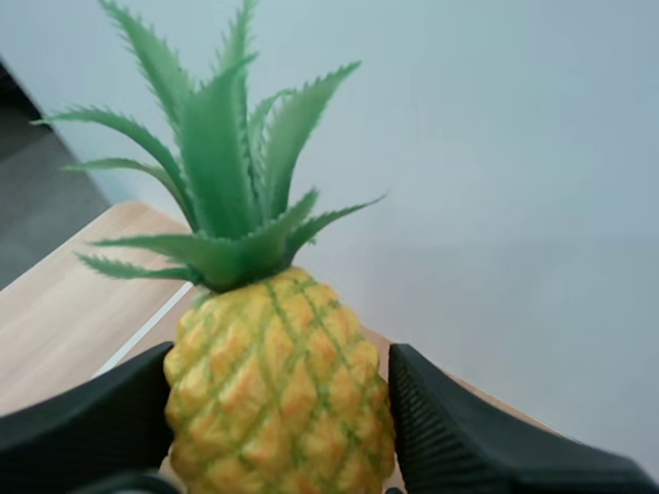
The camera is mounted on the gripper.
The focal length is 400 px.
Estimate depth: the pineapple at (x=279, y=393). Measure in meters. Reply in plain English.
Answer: Along the camera's viewing axis, the pineapple at (x=279, y=393) is 0.087 m out.
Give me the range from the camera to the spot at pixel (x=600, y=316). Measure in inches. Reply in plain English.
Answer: The z-distance from the camera to the spot at pixel (x=600, y=316) is 10.9 in.
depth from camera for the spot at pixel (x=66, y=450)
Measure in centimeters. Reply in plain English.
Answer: The depth of the spot at pixel (x=66, y=450) is 7.0 cm.
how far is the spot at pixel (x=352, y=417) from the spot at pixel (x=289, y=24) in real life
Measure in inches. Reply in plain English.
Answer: Between the spot at pixel (x=289, y=24) and the spot at pixel (x=352, y=417), the distance is 9.5 in.
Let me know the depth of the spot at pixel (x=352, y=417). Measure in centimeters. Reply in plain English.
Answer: In camera coordinates, the spot at pixel (x=352, y=417) has a depth of 9.4 cm.
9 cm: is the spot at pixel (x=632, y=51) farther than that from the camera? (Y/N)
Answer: Y
